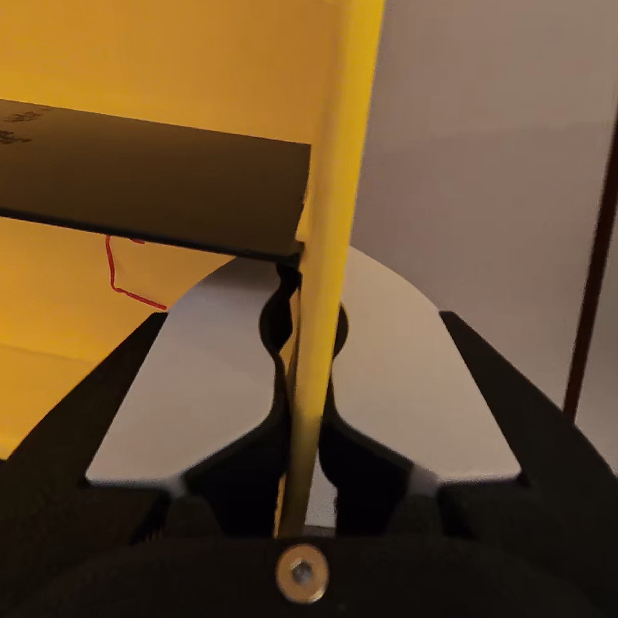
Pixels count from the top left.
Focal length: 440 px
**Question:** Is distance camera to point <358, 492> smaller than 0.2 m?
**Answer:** Yes

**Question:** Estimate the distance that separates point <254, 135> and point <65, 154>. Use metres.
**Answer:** 0.06 m

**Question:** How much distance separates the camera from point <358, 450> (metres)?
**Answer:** 0.07 m

